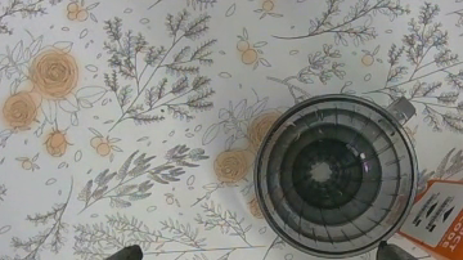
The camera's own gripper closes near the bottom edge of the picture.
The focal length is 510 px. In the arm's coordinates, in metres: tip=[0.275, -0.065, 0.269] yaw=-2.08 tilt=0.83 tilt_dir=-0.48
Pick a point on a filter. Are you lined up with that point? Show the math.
Filter: pixel (336, 164)
Going straight down, the gripper lands at: (270, 212)
Gap right in the image ≈ 0.050 m
Gap up in the image ≈ 0.032 m
Image right, in the arm's axes = (cos(yaw), sin(yaw)) = (cos(-2.08), sin(-2.08)) = (-0.487, -0.873)
Image up, in the arm's axes = (-sin(yaw), cos(yaw)) = (0.873, -0.487)
Move = gap right · image right + gap up · image up = 0.050 · (-0.487, -0.873) + 0.032 · (0.873, -0.487) = (0.004, -0.059) m
New position = tip + move = (0.275, -0.065) + (0.004, -0.059) = (0.279, -0.124) m
Distance to move = √(0.004² + (-0.059)²) = 0.059 m
Lined up (within 0.02 m)? 0.059 ≥ 0.02, so no
